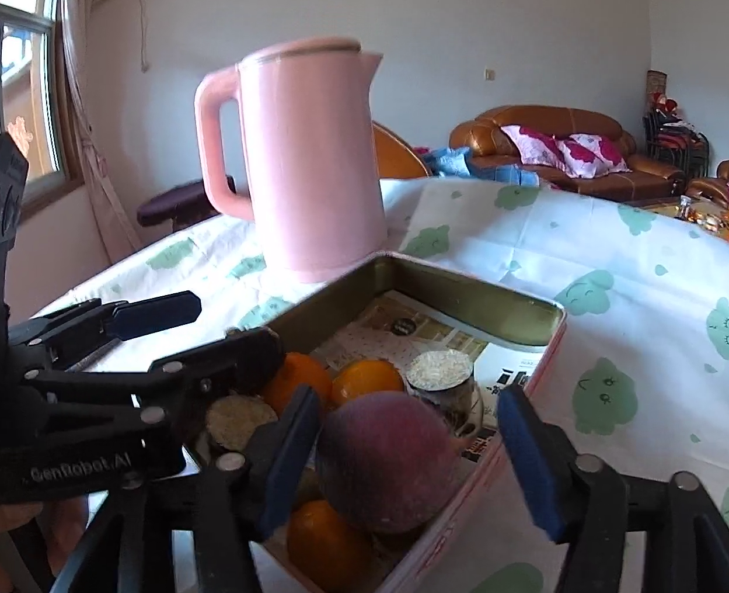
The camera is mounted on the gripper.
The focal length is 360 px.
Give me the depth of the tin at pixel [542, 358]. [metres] 0.156 metres
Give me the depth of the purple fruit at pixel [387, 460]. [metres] 0.104 metres
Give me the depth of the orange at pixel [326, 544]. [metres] 0.111 metres
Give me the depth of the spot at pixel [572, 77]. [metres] 2.462 metres
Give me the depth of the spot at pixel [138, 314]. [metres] 0.164 metres
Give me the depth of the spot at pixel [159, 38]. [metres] 1.585 metres
